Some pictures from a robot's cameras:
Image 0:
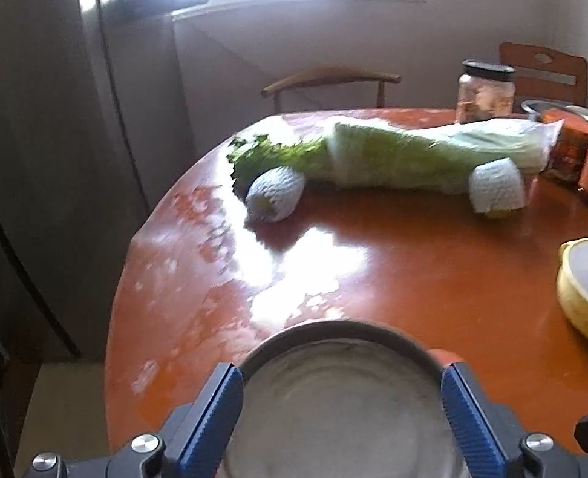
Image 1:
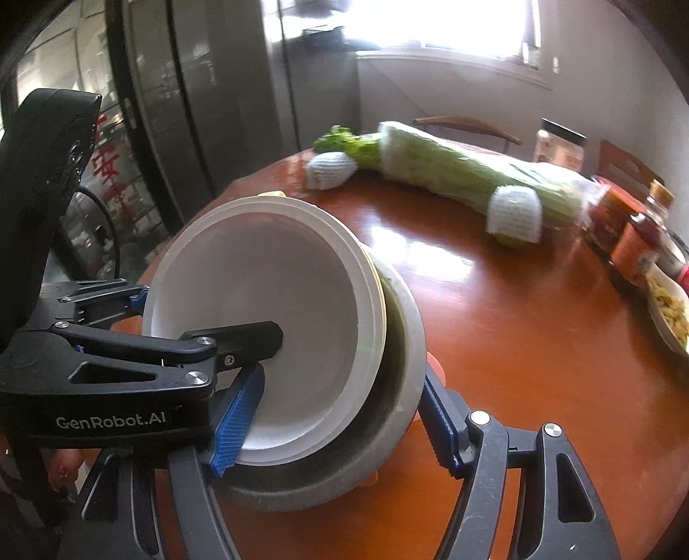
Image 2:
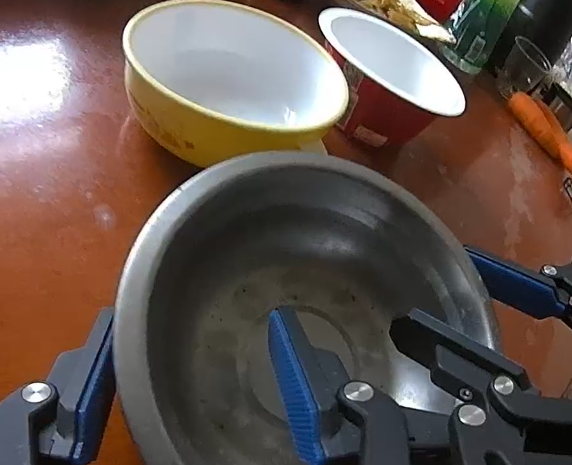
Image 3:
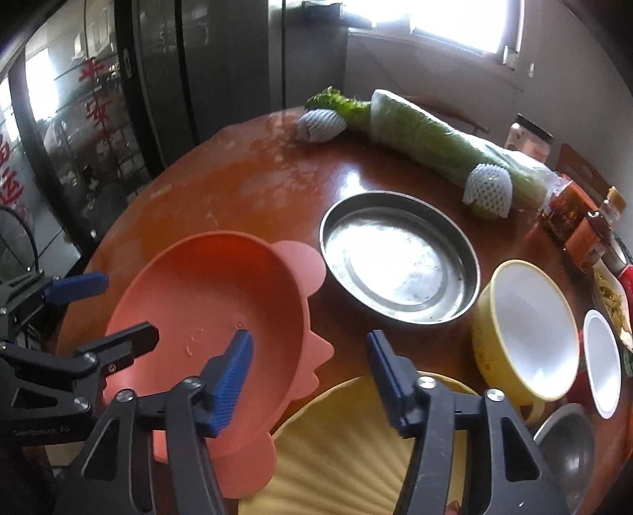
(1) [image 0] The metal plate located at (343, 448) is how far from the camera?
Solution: 17.9 cm or so.
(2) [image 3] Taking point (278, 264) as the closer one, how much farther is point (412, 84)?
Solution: Approximately 72.3 cm.
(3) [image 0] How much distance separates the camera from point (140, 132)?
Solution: Point (140, 132) sits about 88.9 cm away.
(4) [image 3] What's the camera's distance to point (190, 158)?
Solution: 30.3 cm, roughly.
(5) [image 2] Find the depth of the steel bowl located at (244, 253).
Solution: I'd estimate 15.1 cm.
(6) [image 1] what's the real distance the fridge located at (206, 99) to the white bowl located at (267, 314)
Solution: Looks like 103.5 cm.
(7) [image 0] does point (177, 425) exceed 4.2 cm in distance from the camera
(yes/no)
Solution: Yes
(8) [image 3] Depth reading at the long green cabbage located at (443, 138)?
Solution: Somewhere near 24.2 cm.
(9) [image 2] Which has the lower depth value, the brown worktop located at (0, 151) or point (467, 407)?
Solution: Point (467, 407), by the look of it.
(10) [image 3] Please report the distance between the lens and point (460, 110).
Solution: It's roughly 83.4 cm from the lens.
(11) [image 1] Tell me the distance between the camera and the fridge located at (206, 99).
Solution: Somewhere near 69.6 cm.
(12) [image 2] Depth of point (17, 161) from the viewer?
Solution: Estimated at 14.7 cm.
